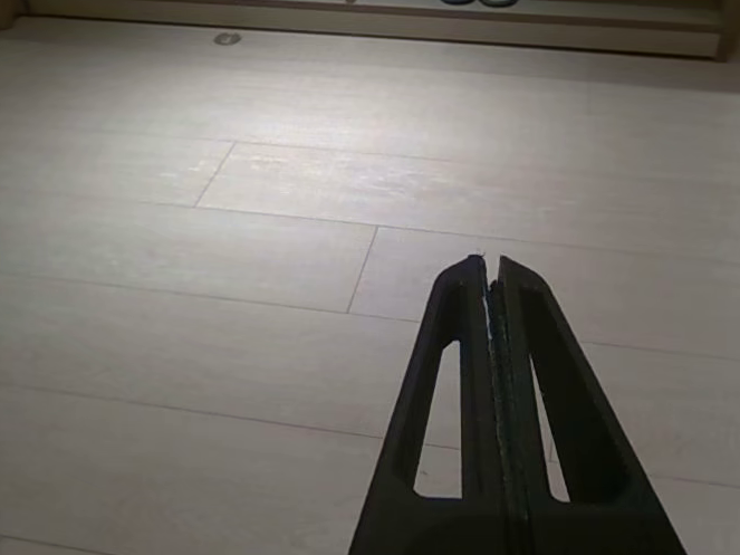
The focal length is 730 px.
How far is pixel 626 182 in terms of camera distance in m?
1.22

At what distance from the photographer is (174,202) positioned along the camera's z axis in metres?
1.26

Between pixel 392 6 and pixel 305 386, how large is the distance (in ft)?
3.23

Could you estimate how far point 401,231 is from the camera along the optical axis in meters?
1.17

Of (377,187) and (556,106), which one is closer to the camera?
(377,187)

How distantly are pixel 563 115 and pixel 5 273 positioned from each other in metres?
1.01

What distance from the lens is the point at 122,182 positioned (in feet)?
4.30

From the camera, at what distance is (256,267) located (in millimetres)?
1129

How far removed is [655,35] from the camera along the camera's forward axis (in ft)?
4.93

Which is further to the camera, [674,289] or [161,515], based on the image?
[674,289]

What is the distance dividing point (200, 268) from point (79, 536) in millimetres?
438

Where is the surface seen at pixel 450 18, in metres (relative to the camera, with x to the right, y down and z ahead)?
(0.178, -0.560, 1.587)

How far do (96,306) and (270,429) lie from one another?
0.36 meters

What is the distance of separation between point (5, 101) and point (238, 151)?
1.802ft

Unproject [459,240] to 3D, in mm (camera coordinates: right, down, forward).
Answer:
(142, -58, 1134)

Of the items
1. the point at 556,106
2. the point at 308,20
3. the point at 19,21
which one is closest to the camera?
the point at 556,106

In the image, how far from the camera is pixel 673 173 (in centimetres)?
123.2

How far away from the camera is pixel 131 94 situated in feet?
5.04

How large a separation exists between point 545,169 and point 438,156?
0.629ft

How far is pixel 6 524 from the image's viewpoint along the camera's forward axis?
0.85 meters

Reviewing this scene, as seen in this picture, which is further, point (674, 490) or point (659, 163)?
point (659, 163)

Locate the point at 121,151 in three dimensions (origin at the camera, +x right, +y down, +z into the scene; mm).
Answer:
(-455, -232, 1388)

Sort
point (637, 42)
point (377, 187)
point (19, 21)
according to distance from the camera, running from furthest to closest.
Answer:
point (19, 21) > point (637, 42) > point (377, 187)
